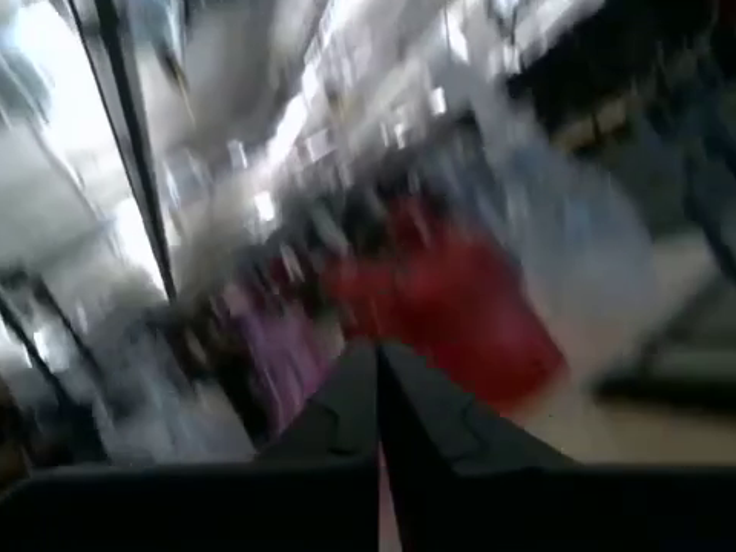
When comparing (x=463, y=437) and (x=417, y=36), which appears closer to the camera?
(x=463, y=437)

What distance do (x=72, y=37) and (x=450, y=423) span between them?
2.48 meters

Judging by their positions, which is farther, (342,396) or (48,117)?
(48,117)

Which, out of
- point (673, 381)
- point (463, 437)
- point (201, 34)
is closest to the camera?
point (463, 437)

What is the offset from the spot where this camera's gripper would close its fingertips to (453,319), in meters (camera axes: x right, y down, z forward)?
(0.046, 0.007, 0.178)

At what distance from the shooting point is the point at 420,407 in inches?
2.88

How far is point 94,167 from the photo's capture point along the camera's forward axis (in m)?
2.38

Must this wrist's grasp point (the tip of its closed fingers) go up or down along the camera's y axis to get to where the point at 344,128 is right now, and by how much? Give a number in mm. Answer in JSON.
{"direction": "up", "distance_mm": 781}

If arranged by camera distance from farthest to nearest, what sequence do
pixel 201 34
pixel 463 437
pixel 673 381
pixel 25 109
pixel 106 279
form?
pixel 106 279 → pixel 201 34 → pixel 25 109 → pixel 673 381 → pixel 463 437

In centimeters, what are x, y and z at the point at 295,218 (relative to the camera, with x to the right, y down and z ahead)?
(-40.2, -31.4, 270.1)

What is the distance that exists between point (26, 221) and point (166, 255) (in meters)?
0.69

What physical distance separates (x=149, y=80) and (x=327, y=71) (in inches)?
34.85

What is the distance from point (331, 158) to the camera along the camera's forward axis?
2.61 metres

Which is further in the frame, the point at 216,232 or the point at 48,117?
the point at 216,232

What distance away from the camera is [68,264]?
2.54 m

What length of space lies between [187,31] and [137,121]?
50.7 cm

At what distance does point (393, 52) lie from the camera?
97.90 inches

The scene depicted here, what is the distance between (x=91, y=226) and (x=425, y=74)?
1918 mm

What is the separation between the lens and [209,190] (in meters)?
2.64

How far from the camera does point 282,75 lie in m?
2.54

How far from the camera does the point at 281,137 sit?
2.64 metres

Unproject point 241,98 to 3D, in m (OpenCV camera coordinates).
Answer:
(-0.657, -0.917, 2.519)

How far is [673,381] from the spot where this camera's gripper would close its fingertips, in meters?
0.51

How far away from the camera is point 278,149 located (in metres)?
2.64

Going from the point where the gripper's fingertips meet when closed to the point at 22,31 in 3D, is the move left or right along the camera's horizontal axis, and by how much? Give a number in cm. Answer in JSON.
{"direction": "left", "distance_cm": 138.1}

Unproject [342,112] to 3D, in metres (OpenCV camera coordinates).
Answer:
(-0.135, -0.844, 2.563)

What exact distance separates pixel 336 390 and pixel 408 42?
2.67 meters
